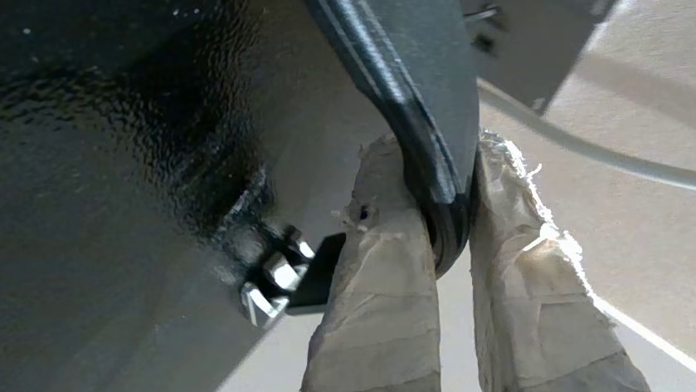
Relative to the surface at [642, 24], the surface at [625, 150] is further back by 83 millimeters.
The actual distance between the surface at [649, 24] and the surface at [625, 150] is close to 104 millimeters.
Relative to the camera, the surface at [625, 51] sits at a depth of 245 millimeters.
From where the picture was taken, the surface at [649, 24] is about 223 millimeters away.
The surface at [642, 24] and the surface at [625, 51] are 20 millimeters apart.
